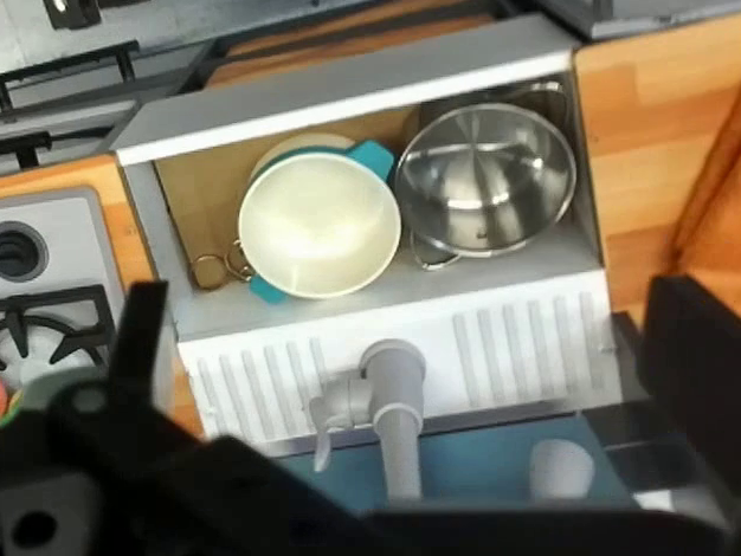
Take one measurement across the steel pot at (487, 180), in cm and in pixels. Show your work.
Actual size ≈ 11.8 cm
Edge pixels: (471, 104), (501, 254)
Size in pixels = √((501 − 471)² + (254 − 104)²) = 153 px
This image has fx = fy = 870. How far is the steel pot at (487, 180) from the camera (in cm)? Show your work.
Depth = focal length × actual size ÷ size in pixels = 870 × 11.8 ÷ 153 = 67.1 cm
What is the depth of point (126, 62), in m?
1.031
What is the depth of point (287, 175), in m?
0.676
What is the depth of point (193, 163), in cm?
71.3
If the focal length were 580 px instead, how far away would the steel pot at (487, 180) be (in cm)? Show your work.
Depth = focal length × actual size ÷ size in pixels = 580 × 11.8 ÷ 153 = 44.7 cm
